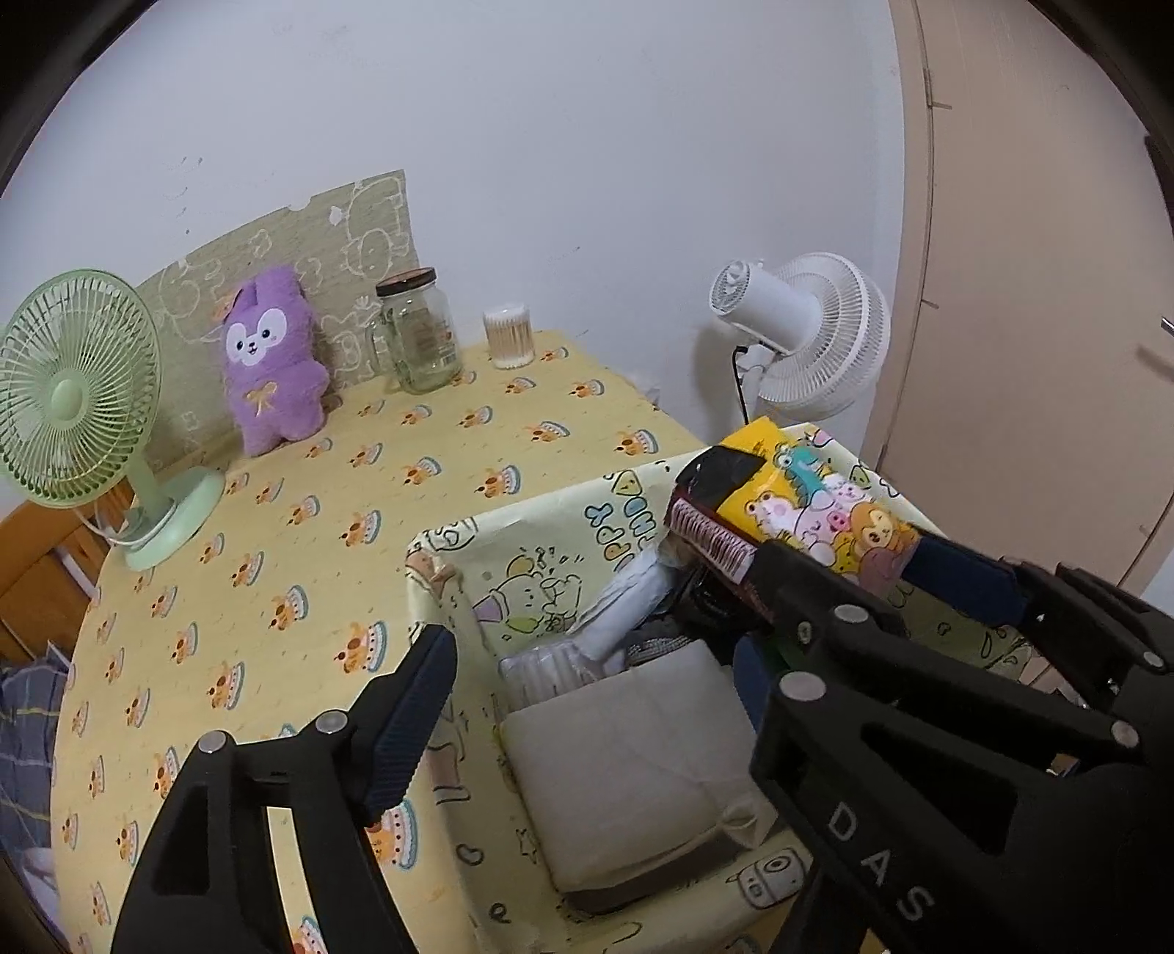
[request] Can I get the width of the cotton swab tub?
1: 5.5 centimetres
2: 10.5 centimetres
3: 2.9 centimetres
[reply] 1: 5.5 centimetres
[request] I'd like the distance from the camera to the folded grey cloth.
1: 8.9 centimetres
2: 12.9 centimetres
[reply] 2: 12.9 centimetres
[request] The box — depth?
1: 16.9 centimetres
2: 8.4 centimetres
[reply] 1: 16.9 centimetres
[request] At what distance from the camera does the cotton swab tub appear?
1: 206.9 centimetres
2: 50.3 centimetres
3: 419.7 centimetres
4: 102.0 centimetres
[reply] 2: 50.3 centimetres
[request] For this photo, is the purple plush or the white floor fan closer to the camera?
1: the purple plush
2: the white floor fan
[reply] 1: the purple plush
